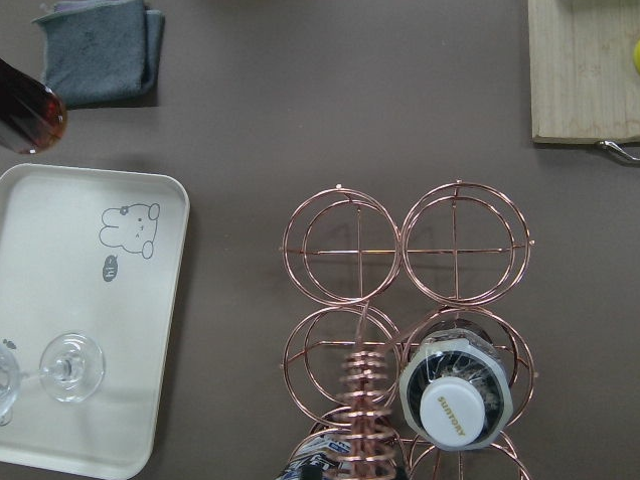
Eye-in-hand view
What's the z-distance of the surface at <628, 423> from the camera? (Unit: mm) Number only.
424

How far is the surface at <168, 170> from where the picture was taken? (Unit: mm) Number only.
509

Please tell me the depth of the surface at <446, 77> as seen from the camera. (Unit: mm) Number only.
496

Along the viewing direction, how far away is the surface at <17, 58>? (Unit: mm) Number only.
550

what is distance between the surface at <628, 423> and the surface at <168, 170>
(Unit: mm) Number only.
515

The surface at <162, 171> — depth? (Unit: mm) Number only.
509

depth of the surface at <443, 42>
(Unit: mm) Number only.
503

